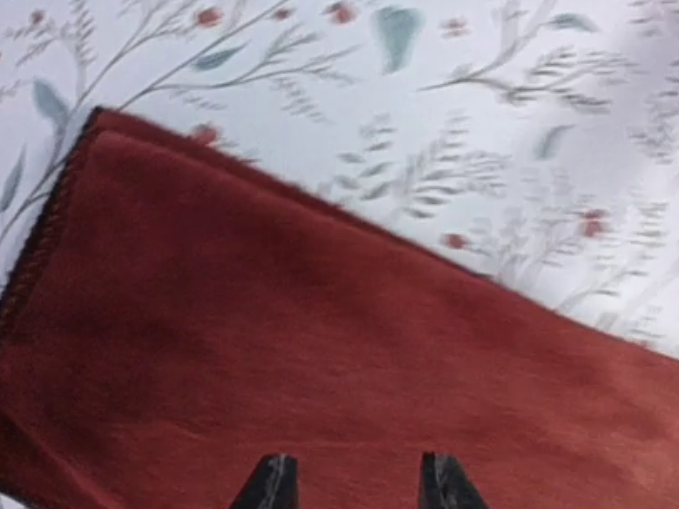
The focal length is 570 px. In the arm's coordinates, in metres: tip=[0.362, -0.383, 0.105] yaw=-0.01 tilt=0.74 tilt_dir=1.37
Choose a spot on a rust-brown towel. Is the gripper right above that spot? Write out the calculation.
Rust-brown towel: at (198, 318)
Spot straight below the gripper: (316, 420)
Gap right in the image ≈ -0.039 m
Gap up in the image ≈ 0.034 m
Image right, in the arm's axes = (cos(yaw), sin(yaw)) = (cos(-0.01), sin(-0.01)) = (1.000, -0.010)
Image up, in the arm's axes = (-sin(yaw), cos(yaw)) = (0.010, 1.000)
Move = gap right · image right + gap up · image up = -0.039 · (1.000, -0.010) + 0.034 · (0.010, 1.000) = (-0.039, 0.034) m
Target = tip + move = (0.362, -0.383) + (-0.039, 0.034) = (0.323, -0.349) m
Distance to move = √((-0.039)² + 0.034²) = 0.052 m
Lined up (within 0.02 m)? 0.052 ≥ 0.02, so no
